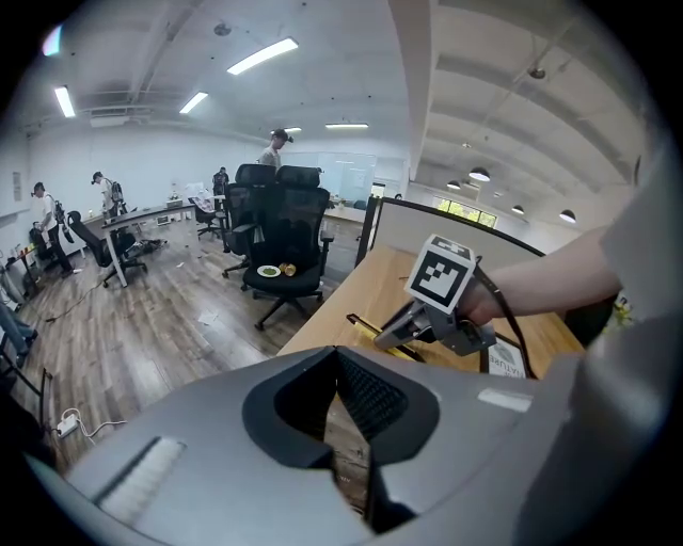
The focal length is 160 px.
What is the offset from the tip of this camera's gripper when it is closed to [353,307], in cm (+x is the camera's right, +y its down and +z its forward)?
(2.6, 3.3, 27.0)

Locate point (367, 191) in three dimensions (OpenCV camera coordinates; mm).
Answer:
(962, -2779, 5163)

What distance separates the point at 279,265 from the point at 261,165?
79.9 cm

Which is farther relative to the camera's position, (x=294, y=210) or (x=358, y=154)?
(x=358, y=154)

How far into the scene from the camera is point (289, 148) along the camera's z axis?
5.015 metres

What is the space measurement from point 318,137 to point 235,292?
19.364 feet

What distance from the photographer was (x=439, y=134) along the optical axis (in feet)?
12.117

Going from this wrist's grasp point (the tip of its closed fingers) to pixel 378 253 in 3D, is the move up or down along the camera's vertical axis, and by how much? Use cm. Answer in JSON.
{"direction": "up", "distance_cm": 14.2}

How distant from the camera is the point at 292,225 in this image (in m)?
1.286

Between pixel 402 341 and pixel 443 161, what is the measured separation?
711.6cm

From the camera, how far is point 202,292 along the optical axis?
1.336 meters

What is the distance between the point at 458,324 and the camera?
17.3cm

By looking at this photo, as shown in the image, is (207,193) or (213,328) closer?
(213,328)

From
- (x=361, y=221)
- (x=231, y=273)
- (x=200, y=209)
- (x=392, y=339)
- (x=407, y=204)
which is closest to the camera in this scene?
(x=392, y=339)

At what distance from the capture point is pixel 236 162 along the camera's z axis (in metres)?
4.264

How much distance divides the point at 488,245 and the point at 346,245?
102.36 inches

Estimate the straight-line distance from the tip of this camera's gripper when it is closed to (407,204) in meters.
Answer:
0.876

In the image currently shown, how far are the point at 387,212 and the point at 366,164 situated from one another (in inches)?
202.49

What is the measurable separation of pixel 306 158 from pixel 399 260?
6117mm

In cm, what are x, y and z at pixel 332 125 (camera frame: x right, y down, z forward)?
(-20.8, -420.1, 365.2)

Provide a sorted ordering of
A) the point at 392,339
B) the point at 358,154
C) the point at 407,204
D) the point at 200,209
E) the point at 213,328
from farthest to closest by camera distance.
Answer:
the point at 358,154 > the point at 200,209 > the point at 213,328 > the point at 407,204 > the point at 392,339

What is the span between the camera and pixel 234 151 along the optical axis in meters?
4.024

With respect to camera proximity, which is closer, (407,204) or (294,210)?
(407,204)

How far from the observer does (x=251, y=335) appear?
42.92 inches

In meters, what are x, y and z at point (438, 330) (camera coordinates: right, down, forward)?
(0.128, 0.076, 0.183)

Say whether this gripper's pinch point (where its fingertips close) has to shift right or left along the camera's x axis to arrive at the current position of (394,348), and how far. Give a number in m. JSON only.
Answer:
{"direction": "right", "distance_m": 0.083}

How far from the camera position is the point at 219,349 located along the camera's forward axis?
3.003 feet
